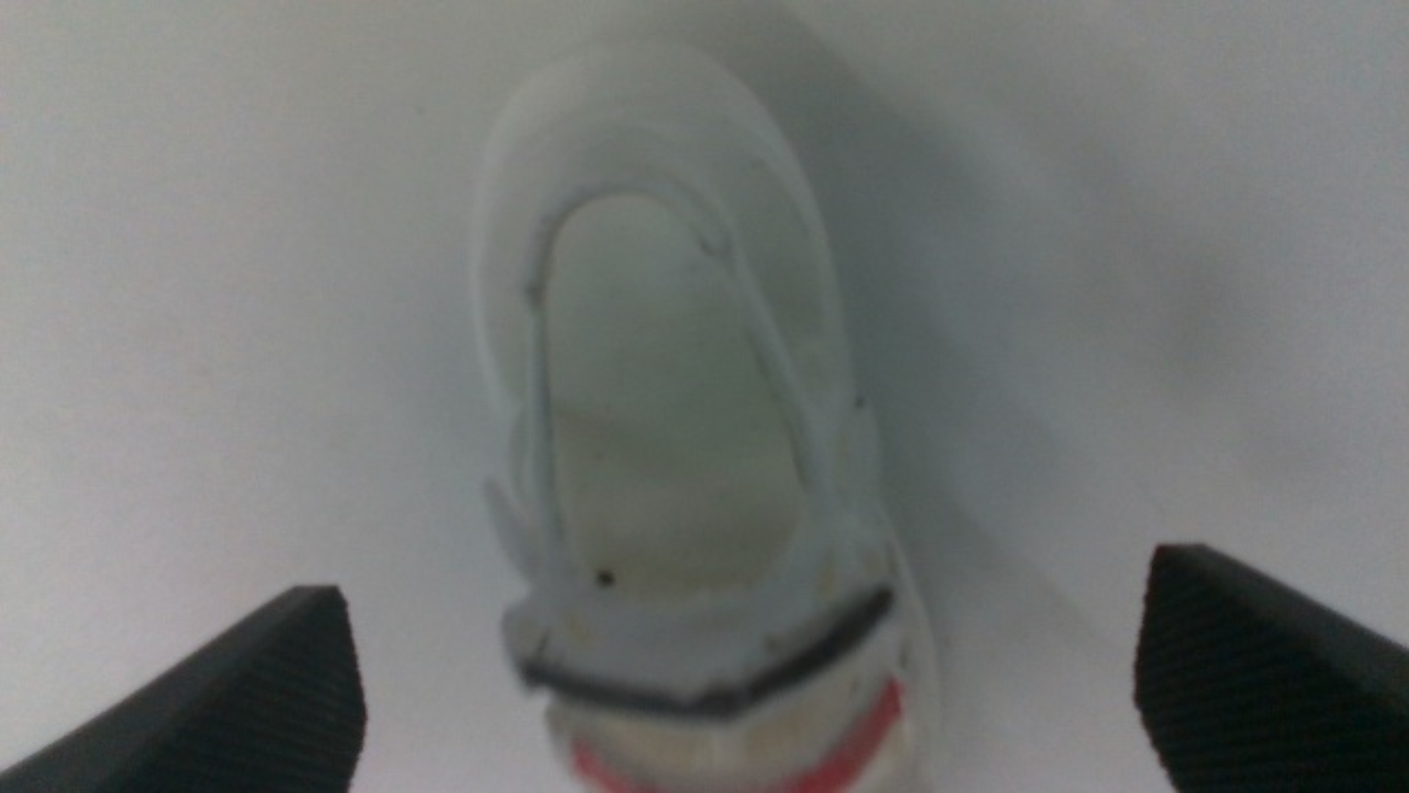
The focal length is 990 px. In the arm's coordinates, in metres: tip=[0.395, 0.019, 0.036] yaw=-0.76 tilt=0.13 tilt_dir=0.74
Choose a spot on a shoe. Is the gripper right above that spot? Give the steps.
Shoe: at (670, 441)
Going straight down, the gripper lands at: (734, 526)
Error right in the picture ≈ -0.010 m
Error up in the picture ≈ 0.014 m
Picture right, in the arm's axes = (cos(yaw), sin(yaw)) = (cos(-0.76), sin(-0.76)) = (0.725, -0.689)
Picture up, in the arm's axes = (-sin(yaw), cos(yaw)) = (0.689, 0.725)
Move = error right × picture right + error up × picture up = -0.010 × (0.725, -0.689) + 0.014 × (0.689, 0.725) = (0.002, 0.017) m
Target = tip + move = (0.395, 0.019) + (0.002, 0.017) = (0.397, 0.036) m
Length of the move = √(0.002² + 0.017²) = 0.017 m
Lined up (within 0.02 m)? 0.017 < 0.02, so yes
